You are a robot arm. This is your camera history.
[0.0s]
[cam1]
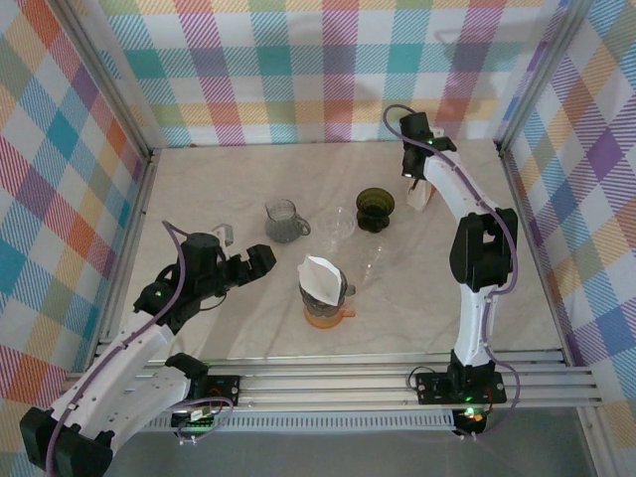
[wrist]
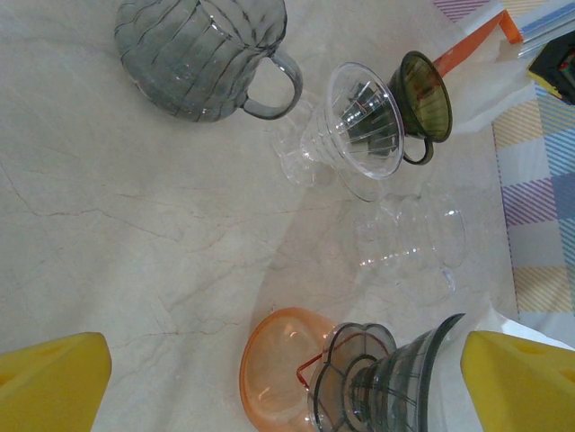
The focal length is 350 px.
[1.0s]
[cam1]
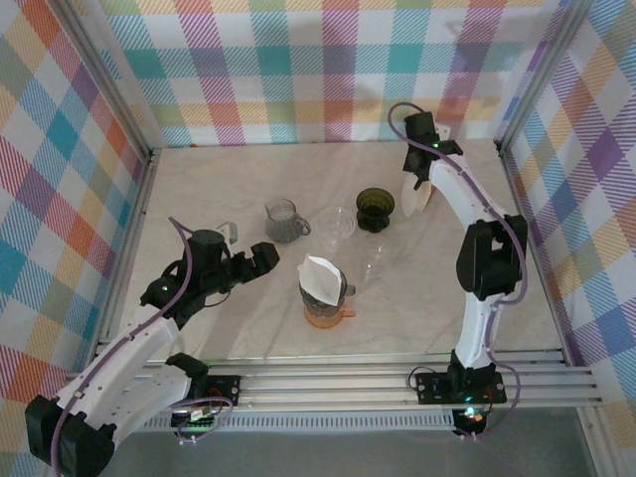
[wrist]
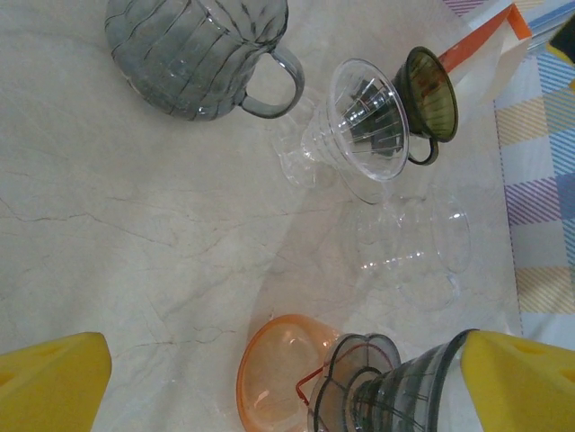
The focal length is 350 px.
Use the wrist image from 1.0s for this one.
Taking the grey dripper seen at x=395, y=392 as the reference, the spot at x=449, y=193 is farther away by 36.4 centimeters.
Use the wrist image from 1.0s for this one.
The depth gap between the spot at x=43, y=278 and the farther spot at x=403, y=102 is 14.9 centimeters.
